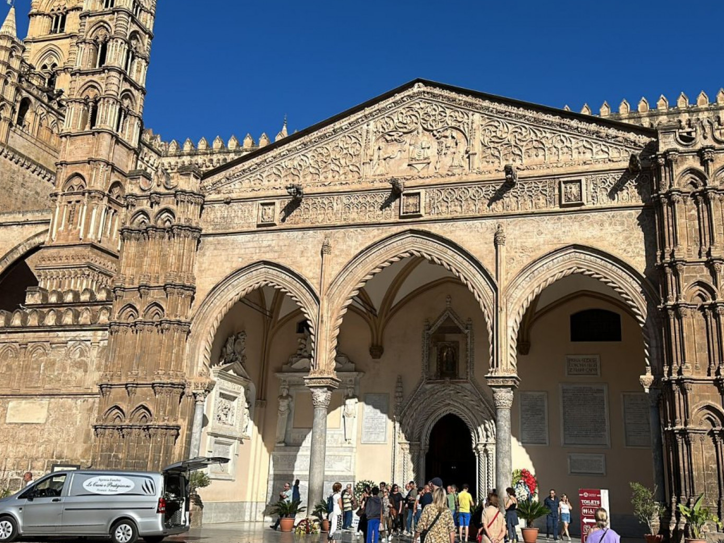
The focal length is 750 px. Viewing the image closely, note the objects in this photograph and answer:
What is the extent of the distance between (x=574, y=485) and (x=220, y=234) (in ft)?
40.0

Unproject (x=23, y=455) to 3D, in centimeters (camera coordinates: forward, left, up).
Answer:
(2241, 973, -531)

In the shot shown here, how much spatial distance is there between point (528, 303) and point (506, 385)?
2.12m

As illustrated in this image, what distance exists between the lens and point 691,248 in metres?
17.1

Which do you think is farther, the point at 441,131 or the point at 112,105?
the point at 112,105

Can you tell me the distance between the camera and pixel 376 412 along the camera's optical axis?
23.1m

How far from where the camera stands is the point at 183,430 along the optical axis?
20.4 metres

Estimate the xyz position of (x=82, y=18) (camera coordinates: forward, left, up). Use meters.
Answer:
(33.67, 12.14, 11.02)

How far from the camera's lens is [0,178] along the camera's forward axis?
38694mm

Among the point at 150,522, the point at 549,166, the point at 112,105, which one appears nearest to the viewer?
the point at 150,522

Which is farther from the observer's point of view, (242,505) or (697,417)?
(242,505)

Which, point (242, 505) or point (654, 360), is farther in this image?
point (242, 505)

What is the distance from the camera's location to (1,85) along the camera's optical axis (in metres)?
38.9

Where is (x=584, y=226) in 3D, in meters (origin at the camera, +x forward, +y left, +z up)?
(18.46, -5.54, 1.12)

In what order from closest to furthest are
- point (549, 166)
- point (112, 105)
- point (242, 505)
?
point (549, 166) < point (242, 505) < point (112, 105)

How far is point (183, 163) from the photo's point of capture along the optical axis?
38150 millimetres

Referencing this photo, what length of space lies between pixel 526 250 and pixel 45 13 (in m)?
48.6

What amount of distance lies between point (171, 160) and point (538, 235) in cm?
2491

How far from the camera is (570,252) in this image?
18.4m

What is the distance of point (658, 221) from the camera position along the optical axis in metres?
17.7

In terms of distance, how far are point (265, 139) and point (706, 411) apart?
25.1 m

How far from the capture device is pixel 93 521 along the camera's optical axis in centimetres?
1483

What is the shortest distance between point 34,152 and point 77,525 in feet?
102
